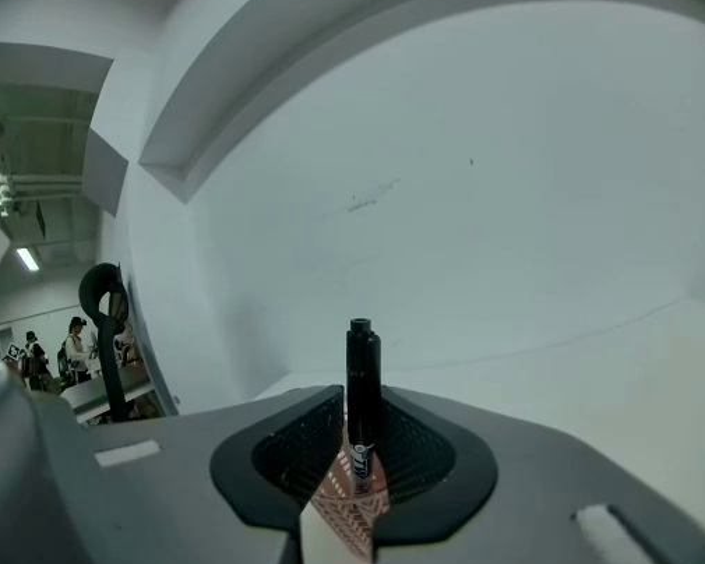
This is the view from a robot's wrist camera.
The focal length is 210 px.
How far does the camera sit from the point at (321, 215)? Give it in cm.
37.1 centimetres.
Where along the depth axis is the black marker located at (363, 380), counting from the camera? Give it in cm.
9.3 centimetres.
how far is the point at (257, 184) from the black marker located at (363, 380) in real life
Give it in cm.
48.6 centimetres.
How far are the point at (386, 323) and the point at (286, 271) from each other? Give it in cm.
22.9 centimetres.
